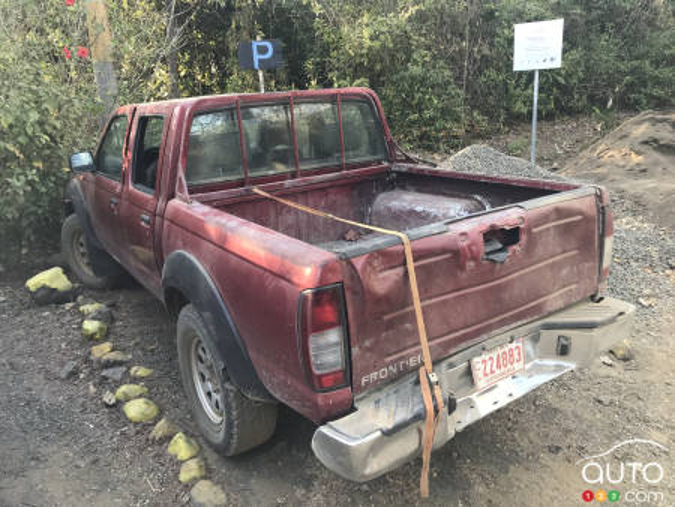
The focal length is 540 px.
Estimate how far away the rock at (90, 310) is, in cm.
468.0
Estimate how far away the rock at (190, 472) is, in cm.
280.3
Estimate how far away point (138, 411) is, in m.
3.295
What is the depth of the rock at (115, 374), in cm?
372.8
